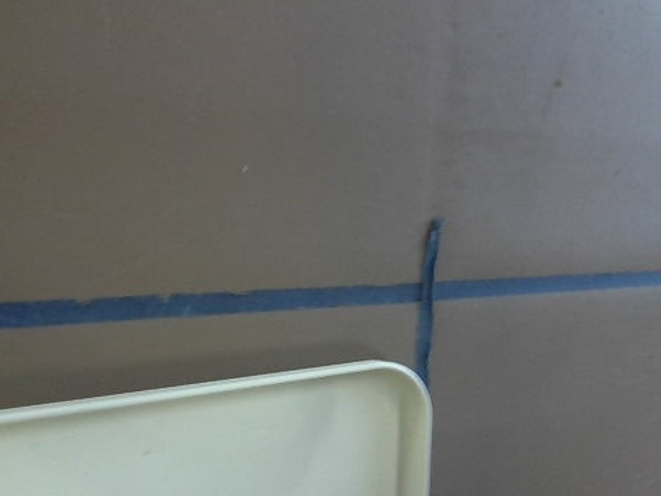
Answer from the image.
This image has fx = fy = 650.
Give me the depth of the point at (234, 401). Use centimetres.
27.6 cm or so.
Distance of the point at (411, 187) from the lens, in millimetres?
Close to 313 mm.
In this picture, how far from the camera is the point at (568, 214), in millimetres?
I'd say 370 mm.
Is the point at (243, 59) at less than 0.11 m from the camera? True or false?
false
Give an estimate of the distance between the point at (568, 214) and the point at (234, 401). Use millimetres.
Best guess: 215 mm.
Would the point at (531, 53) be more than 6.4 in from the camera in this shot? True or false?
true
